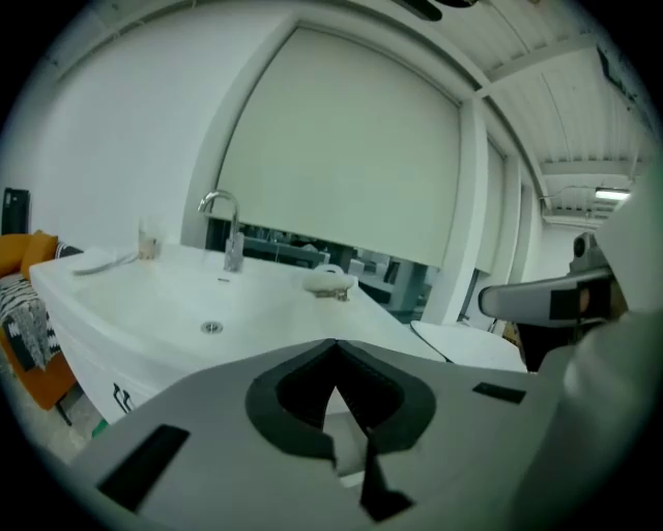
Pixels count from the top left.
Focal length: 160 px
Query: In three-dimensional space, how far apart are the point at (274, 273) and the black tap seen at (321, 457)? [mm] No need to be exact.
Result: I can't answer that: there isn't a black tap in the photo.
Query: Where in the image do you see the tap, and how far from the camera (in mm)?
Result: (234, 250), 462 millimetres
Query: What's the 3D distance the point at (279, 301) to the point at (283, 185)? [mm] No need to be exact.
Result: Close to 587 millimetres.
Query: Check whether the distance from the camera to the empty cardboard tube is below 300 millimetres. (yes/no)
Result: I don't see any empty cardboard tube in this image.
